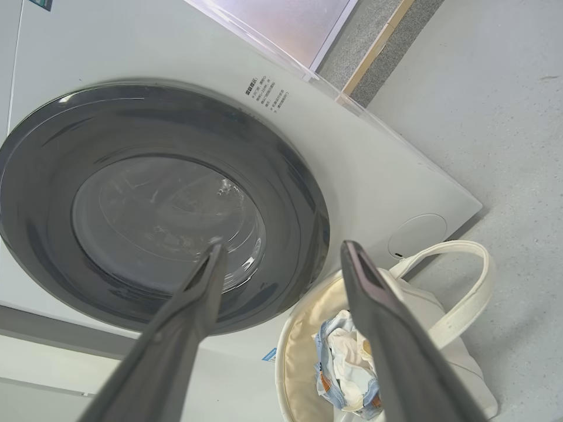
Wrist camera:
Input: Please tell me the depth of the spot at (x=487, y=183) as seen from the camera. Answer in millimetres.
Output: From the viewpoint of this photo, the spot at (x=487, y=183) is 550 mm away.
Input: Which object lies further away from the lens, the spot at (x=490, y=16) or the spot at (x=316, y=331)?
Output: Of the spot at (x=490, y=16) and the spot at (x=316, y=331), the one with the larger depth is the spot at (x=490, y=16).
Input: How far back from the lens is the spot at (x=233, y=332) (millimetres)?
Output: The picture puts the spot at (x=233, y=332) at a depth of 581 mm.
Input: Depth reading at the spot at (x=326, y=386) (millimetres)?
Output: Relative to the camera, the spot at (x=326, y=386) sits at a depth of 458 mm.
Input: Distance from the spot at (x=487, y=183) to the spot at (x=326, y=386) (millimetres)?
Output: The Euclidean distance from the spot at (x=326, y=386) to the spot at (x=487, y=183) measures 477 mm.
